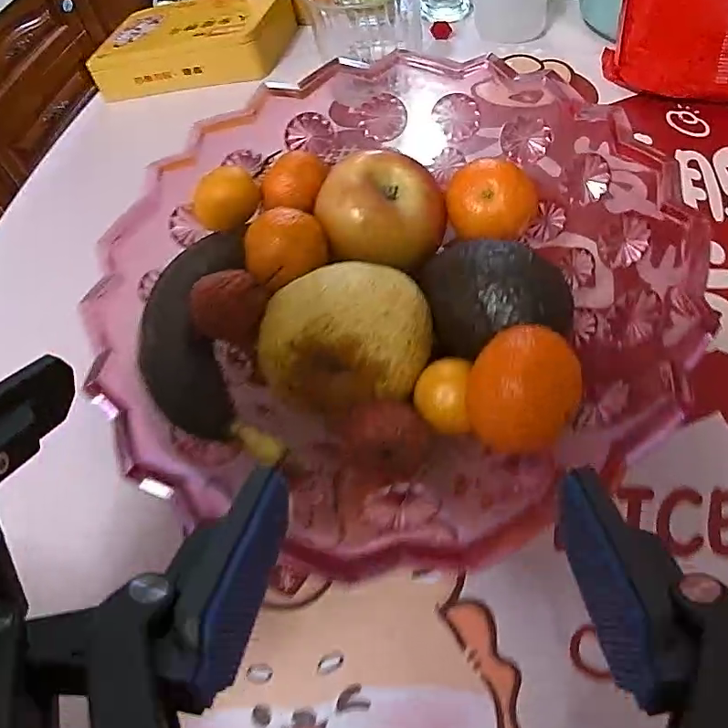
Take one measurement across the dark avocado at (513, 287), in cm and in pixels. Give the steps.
Physical size ≈ 5.7 cm
Endpoints: (430, 308), (563, 276)
Apparent size = √((563 - 430)² + (308 - 276)²) = 137 px
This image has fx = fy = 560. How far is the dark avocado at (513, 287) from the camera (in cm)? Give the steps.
Depth = focal length · physical size / apparent size = 560 · 5.7 / 137 = 23.3 cm
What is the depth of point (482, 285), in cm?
22.2
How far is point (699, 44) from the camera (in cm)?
31.9
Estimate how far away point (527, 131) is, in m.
0.288
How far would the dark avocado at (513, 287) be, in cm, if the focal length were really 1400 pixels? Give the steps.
Depth = focal length · physical size / apparent size = 1400 · 5.7 / 137 = 58.2 cm
